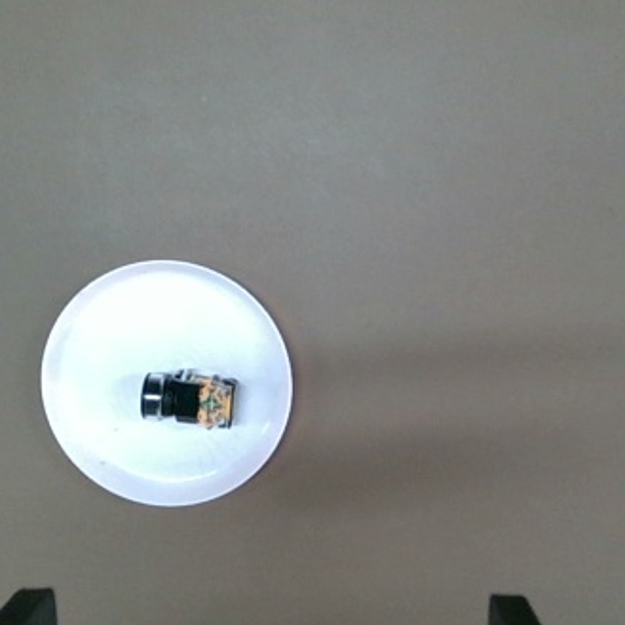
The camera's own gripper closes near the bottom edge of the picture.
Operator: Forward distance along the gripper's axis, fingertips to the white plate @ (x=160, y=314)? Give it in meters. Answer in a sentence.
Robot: Along the gripper's pointing direction, the white plate lies ahead of the fingertips by 0.395 meters.
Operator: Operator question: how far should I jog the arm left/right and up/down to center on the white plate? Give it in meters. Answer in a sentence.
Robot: Along its own axes, the gripper should go toward the white plate by 0.110 meters left and 0.037 meters up.
